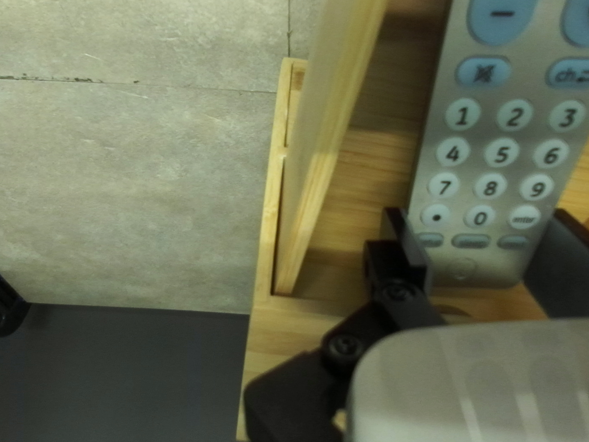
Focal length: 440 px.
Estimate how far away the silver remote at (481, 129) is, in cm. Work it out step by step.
True size ≈ 4.8 cm
Edge pixels: (426, 117), (581, 151)
Size in pixels = sqrt((581 - 426)^2 + (151 - 117)^2) = 159 px
Distance = focal length * true size / size in pixels = 440 * 4.8 / 159 = 13.3 cm
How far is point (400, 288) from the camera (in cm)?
11.5
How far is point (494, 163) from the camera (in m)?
0.135
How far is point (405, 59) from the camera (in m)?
0.143
